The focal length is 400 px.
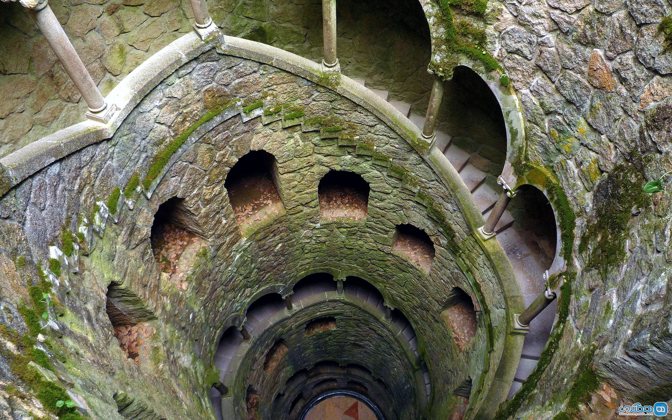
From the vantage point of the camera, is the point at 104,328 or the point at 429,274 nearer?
the point at 104,328

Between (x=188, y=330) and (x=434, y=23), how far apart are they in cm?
628

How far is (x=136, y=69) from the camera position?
4.94 metres

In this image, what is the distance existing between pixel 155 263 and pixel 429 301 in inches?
223

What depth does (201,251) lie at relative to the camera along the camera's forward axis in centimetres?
697

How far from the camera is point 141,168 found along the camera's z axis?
211 inches

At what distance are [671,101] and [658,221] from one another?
1101 millimetres

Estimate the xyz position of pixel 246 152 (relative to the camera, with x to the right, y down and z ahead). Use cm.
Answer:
(-152, -99, 678)

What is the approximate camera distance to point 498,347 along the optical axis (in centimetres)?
638

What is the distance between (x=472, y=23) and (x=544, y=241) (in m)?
3.93

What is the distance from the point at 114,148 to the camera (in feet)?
15.9

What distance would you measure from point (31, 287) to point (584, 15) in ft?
20.5

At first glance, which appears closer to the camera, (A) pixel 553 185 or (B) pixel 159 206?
(A) pixel 553 185

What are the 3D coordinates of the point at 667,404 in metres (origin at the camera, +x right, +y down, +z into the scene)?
(2.45, 1.43, 2.94)

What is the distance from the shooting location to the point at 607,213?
14.2 ft

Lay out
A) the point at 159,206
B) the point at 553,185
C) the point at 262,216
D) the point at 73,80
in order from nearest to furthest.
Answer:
1. the point at 73,80
2. the point at 553,185
3. the point at 159,206
4. the point at 262,216

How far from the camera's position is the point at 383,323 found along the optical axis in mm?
10656

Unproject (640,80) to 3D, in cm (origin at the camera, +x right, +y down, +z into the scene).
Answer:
(303, -130, 397)

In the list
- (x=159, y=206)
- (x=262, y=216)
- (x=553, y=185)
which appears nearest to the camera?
(x=553, y=185)

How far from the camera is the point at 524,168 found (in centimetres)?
567

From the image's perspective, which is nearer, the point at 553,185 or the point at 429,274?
the point at 553,185

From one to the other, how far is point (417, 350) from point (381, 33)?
24.4 ft

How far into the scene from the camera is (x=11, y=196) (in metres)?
3.57
